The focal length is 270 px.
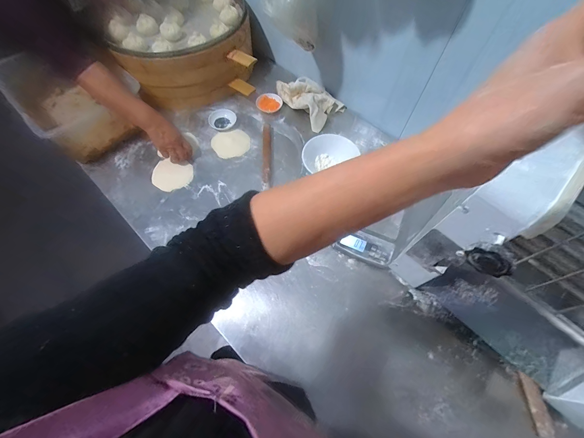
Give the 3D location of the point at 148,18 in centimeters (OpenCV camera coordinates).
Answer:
(-54.2, -75.5, 102.5)

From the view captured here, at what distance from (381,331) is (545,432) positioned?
0.36m

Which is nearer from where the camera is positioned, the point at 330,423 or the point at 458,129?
the point at 458,129

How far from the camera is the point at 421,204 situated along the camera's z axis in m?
0.70

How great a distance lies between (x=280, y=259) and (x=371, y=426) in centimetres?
54.1

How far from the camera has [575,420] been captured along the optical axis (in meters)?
0.55

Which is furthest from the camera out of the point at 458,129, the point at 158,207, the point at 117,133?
the point at 117,133

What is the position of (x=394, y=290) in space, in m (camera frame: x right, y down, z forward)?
(0.268, 0.185, 0.709)

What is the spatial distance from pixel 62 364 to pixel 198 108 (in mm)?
1018

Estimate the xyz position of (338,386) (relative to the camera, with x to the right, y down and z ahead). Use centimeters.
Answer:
(10.6, 37.9, 61.5)

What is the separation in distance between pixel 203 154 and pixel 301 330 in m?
0.65

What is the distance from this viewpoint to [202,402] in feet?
0.71

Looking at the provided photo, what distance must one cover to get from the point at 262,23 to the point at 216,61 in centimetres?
29.3

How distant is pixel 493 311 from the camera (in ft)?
1.99

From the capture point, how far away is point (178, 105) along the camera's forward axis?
100.1 centimetres

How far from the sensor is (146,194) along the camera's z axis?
2.765ft

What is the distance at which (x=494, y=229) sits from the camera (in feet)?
1.34

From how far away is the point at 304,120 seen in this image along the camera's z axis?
1.01 metres

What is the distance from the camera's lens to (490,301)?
1.993ft

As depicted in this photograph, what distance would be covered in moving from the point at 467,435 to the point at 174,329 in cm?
66.8

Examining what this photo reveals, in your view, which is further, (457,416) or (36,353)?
(457,416)

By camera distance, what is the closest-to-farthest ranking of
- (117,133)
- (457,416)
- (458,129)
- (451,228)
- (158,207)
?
(458,129), (451,228), (457,416), (158,207), (117,133)
